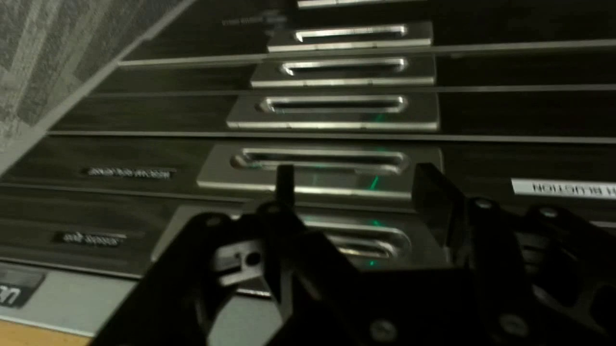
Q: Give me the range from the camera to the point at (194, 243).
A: The camera is 10.2 centimeters from the point at (194, 243).
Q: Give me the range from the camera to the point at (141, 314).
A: The camera is 7.8 centimeters from the point at (141, 314).
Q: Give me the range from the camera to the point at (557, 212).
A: The camera is 11.4 centimeters from the point at (557, 212).
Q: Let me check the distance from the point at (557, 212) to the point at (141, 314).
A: I get 12.4 centimeters.
